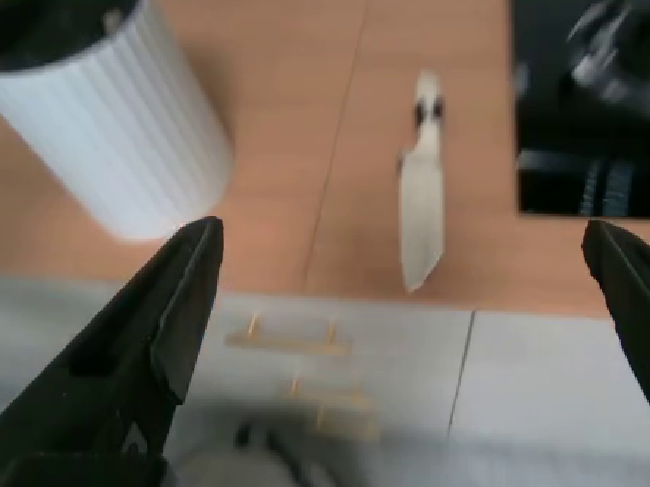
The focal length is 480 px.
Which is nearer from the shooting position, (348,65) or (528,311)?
(528,311)

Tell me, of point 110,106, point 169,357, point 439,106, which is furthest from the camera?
point 439,106

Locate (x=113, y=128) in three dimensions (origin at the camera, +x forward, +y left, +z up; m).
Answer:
(0.384, 0.160, 0.089)

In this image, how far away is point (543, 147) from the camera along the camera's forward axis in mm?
464

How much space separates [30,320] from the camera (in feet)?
2.629

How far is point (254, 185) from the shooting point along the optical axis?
50.8 centimetres

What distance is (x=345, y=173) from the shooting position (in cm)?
49.5

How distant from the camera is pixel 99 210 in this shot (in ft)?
1.541

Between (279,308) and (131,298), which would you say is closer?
(131,298)

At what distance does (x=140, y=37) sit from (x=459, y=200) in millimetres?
300

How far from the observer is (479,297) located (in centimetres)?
40.7

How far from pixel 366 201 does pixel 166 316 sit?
39.1cm

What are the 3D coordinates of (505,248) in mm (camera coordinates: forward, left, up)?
(420, -164, -4)

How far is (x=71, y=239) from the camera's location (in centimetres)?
52.0

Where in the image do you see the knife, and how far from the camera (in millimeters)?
(420, 200), 451 millimeters

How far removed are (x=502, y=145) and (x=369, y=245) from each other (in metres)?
0.175

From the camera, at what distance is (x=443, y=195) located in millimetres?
457

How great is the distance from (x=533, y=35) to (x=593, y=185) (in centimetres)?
22.1
